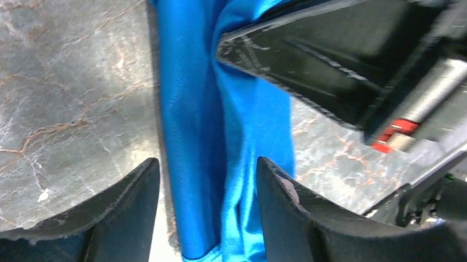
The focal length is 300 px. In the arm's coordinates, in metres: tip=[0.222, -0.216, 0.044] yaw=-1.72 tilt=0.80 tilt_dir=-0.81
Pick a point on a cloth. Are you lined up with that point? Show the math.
Cloth: pixel (203, 111)
Where the gripper would land, going straight down: (181, 148)
Gap right in the image ≈ 0.013 m
Gap up in the image ≈ 0.020 m
Image right, in the arm's axes = (cos(yaw), sin(yaw)) = (cos(-1.72), sin(-1.72)) = (-0.149, -0.989)
Image up, in the arm's axes = (-sin(yaw), cos(yaw)) = (0.989, -0.149)
Move = gap right · image right + gap up · image up = 0.013 · (-0.149, -0.989) + 0.020 · (0.989, -0.149) = (0.018, -0.016) m
New position = tip + move = (0.222, -0.216) + (0.018, -0.016) = (0.240, -0.232) m
Distance to move = √(0.018² + (-0.016)²) = 0.024 m
Lined up (within 0.02 m)? 0.024 ≥ 0.02, so no
